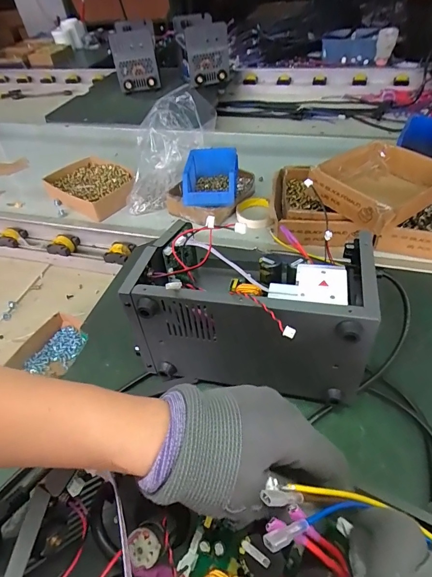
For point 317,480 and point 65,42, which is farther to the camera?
point 65,42

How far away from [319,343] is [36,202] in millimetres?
800

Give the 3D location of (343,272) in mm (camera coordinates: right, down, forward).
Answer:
(148, -19, 420)

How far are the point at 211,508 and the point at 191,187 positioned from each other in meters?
0.68

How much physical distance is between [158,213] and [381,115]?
0.95 meters

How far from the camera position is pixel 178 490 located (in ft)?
0.63

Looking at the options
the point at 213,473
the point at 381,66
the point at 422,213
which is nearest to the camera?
the point at 213,473

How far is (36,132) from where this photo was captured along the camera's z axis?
47.84 inches

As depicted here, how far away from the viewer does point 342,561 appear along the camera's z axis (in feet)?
0.69

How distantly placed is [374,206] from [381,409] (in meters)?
0.31

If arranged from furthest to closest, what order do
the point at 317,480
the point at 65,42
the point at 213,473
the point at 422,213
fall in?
the point at 65,42, the point at 422,213, the point at 317,480, the point at 213,473

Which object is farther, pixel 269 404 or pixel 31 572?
pixel 31 572

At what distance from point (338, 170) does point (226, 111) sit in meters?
0.77

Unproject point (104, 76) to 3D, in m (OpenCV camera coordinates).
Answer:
(-0.527, -0.997, 1.700)

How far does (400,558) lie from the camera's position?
0.17m

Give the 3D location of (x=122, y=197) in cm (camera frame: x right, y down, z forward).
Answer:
(-21.9, -21.2, 84.0)

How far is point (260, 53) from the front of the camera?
159.7 cm

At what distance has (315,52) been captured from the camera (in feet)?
5.05

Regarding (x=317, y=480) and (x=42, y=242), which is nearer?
(x=317, y=480)

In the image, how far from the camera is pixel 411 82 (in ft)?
4.40

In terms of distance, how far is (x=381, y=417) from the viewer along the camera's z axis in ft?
1.49

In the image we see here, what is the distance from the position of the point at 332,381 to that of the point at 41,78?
1936mm

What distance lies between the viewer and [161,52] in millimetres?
2206
